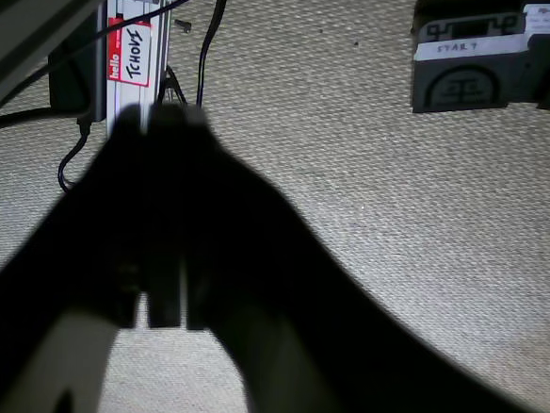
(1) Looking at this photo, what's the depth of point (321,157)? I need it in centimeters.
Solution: 67.8
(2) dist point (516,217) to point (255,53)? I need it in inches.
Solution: 15.3
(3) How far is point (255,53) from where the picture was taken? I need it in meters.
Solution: 0.594
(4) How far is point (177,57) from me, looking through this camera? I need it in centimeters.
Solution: 59.8
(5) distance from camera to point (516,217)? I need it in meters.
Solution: 0.715
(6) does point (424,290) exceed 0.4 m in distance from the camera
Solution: yes
